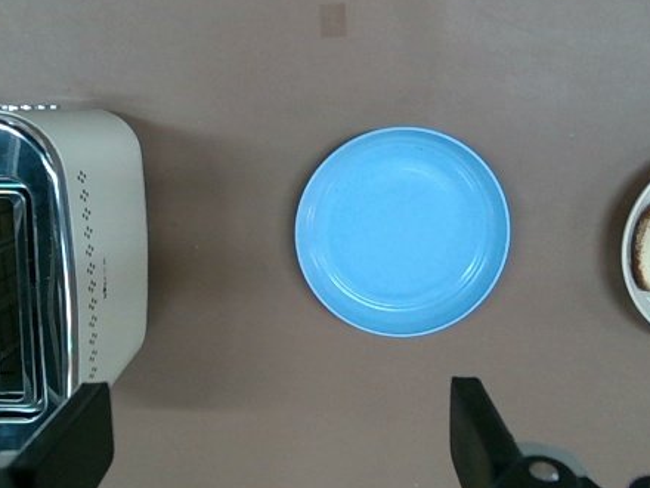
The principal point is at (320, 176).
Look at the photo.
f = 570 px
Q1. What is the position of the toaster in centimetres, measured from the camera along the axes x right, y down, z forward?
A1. (-18.6, 1.0, 36.3)

